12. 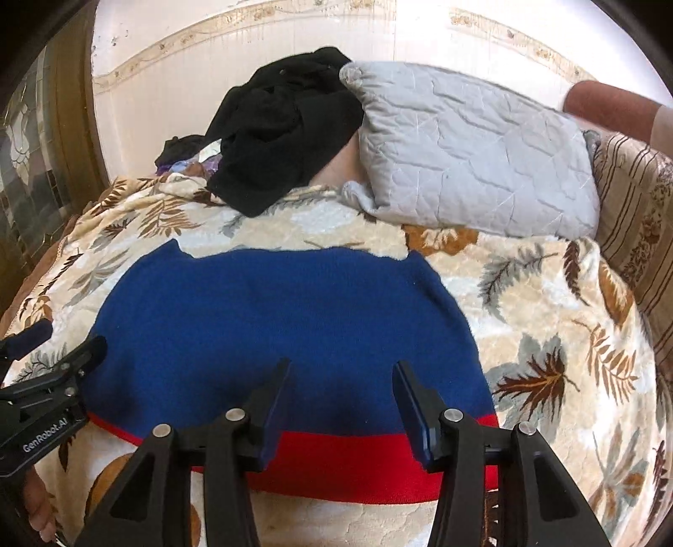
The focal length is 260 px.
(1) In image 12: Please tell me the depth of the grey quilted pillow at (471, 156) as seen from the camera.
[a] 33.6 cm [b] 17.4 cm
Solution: [a] 33.6 cm
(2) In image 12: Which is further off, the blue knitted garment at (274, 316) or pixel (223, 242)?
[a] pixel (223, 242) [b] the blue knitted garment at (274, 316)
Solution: [a] pixel (223, 242)
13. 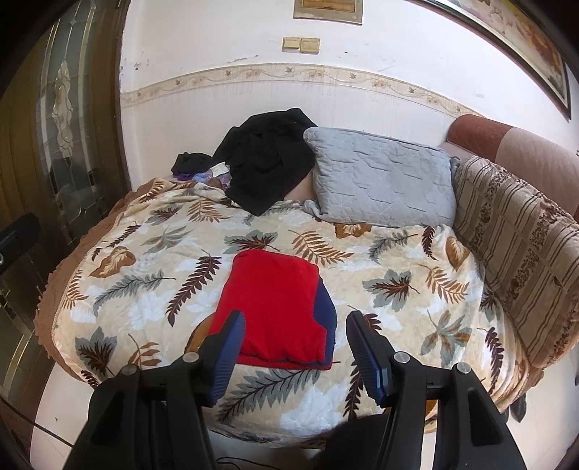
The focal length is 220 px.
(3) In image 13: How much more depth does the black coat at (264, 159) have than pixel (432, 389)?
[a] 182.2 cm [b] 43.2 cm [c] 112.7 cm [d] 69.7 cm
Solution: [d] 69.7 cm
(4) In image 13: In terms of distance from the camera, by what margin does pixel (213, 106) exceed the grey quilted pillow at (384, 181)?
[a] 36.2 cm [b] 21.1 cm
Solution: [b] 21.1 cm
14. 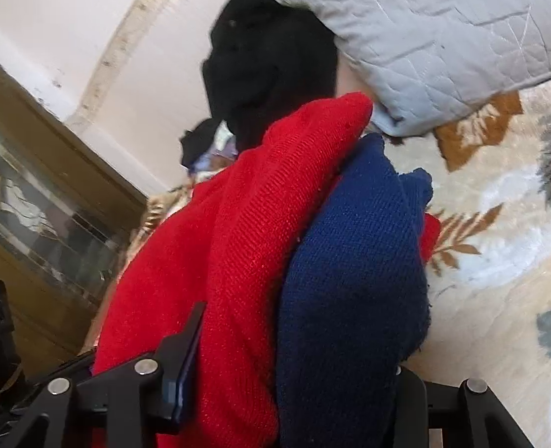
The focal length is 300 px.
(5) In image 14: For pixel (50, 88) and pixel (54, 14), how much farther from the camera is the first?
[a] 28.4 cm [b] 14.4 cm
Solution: [a] 28.4 cm
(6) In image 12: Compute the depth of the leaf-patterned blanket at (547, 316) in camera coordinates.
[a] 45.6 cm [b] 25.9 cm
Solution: [b] 25.9 cm
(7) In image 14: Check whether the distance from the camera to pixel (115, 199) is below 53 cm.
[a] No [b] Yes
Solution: [a] No
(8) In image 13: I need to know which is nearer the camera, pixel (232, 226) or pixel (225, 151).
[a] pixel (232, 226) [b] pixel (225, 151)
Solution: [a] pixel (232, 226)
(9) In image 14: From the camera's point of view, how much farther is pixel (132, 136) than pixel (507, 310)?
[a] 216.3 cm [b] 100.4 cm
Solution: [b] 100.4 cm
